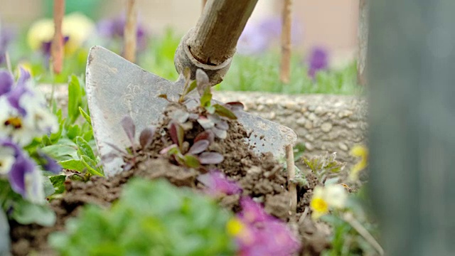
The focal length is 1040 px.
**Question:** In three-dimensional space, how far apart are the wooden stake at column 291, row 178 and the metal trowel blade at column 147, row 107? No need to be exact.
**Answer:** 16 cm

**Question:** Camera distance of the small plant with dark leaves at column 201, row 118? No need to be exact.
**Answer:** 89 cm

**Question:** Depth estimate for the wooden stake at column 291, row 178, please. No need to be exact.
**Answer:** 91 cm

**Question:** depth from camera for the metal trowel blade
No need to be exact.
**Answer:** 98 cm

